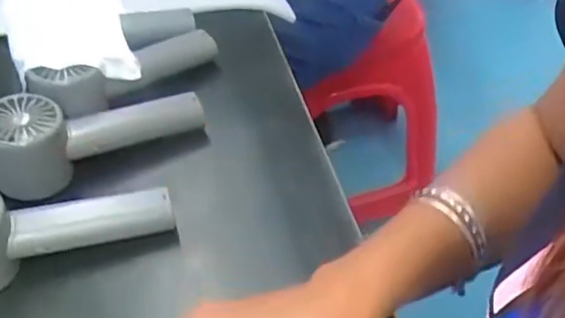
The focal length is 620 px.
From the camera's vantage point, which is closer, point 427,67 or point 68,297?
point 68,297

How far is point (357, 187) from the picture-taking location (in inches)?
61.17

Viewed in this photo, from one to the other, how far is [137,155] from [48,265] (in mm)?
107

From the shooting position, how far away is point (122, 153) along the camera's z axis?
0.48 meters

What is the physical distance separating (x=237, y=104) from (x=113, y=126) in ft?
0.37

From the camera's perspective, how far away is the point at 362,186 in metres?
1.55

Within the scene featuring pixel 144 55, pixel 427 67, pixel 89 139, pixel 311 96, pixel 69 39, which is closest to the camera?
pixel 89 139

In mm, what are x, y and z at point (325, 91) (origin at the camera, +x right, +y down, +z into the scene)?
(69, -107, 983)

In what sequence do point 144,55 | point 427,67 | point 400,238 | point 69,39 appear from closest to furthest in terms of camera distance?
point 400,238
point 144,55
point 69,39
point 427,67

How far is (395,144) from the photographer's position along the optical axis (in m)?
1.52

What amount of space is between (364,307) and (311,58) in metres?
0.60

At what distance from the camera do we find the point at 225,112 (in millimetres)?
530

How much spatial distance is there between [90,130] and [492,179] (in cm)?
28.5

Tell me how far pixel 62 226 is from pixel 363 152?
1134 millimetres

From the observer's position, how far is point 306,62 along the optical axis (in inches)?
34.91

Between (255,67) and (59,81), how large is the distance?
6.74 inches

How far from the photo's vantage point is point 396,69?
103.8cm

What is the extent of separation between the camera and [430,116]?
117.0 centimetres

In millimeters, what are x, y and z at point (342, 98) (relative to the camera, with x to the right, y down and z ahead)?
(101, -101, 1043)

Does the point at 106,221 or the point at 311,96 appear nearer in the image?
the point at 106,221

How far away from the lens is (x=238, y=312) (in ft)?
1.04

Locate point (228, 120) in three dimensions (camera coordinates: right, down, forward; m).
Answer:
(-0.046, -0.033, 0.527)

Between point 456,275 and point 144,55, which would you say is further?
point 144,55
